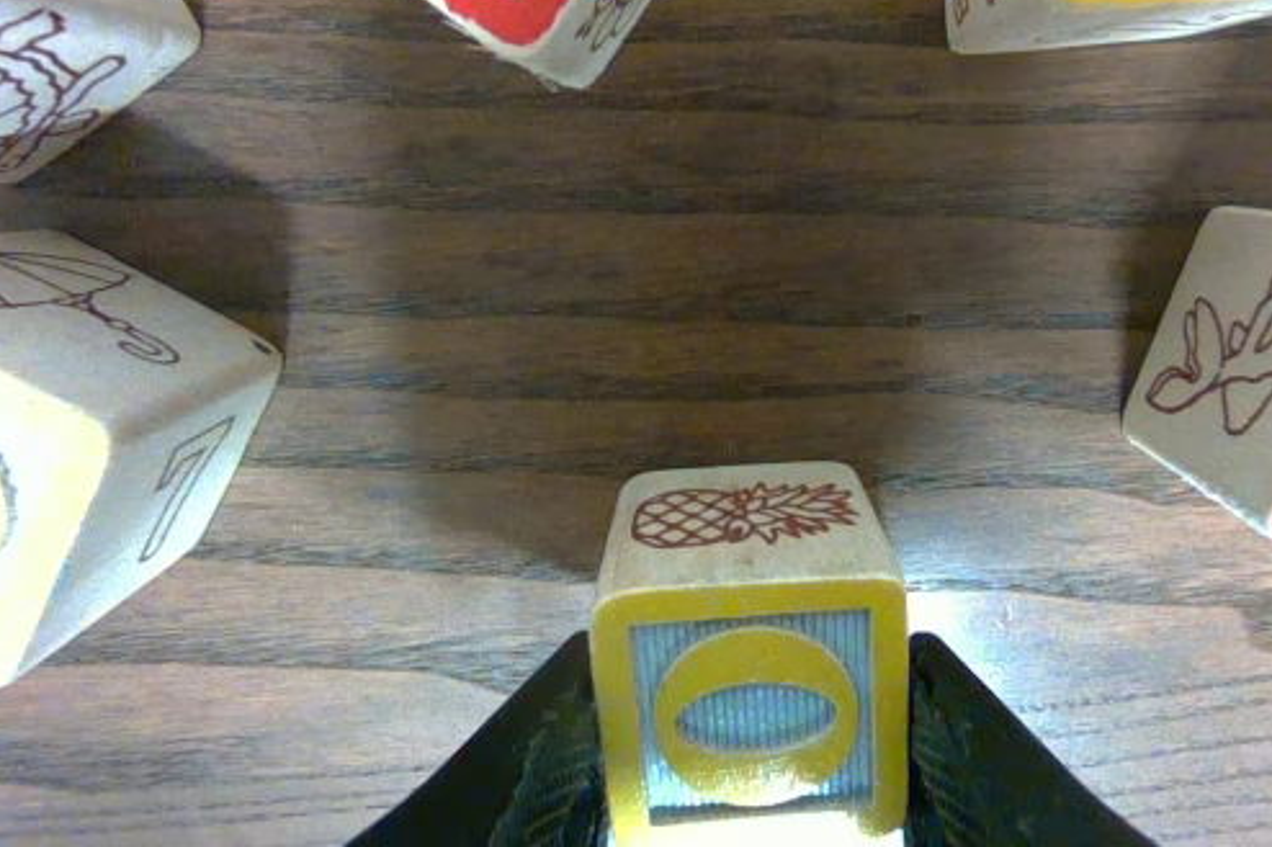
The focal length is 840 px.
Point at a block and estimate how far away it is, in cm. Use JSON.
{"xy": [96, 384], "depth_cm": 7.3}
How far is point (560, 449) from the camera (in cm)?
10.3
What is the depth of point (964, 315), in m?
0.101
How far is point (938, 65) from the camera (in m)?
0.093
